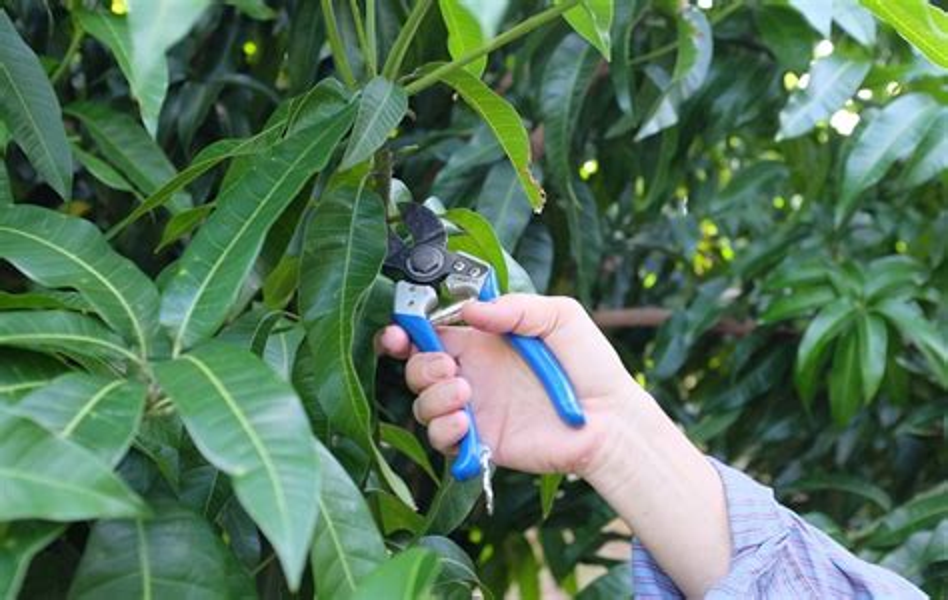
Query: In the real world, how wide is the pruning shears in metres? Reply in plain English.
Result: Around 0.06 m across.
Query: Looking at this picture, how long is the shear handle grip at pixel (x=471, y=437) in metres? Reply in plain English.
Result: 0.10 m.
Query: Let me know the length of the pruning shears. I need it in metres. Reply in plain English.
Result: Around 0.18 m long.
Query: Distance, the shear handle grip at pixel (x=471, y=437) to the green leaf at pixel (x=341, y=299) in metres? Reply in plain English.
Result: Close to 0.12 m.
